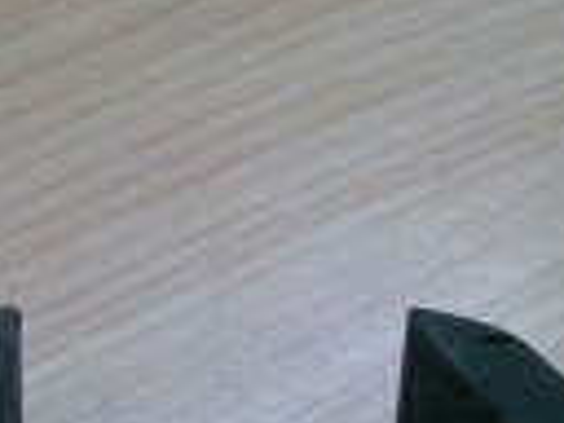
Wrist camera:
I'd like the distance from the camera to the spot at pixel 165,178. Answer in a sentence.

The range from the camera to the spot at pixel 165,178 is 17.7 centimetres.

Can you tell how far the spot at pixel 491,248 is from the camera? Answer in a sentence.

The camera's distance to the spot at pixel 491,248 comes out to 17.5 centimetres.

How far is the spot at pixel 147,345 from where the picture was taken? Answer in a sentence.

The spot at pixel 147,345 has a depth from the camera of 15.1 centimetres.

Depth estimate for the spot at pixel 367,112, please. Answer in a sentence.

From the lens, the spot at pixel 367,112 is about 19.6 centimetres away.

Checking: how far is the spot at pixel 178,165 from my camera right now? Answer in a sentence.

The estimated depth of the spot at pixel 178,165 from the camera is 18.0 centimetres.

